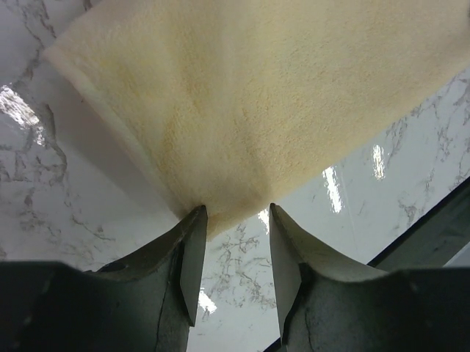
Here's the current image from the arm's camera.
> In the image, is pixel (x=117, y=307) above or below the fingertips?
Below
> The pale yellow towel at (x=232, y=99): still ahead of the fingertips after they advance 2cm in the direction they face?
Yes
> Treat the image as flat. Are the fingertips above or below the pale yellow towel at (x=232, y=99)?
Below
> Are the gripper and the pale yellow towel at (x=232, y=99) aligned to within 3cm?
No
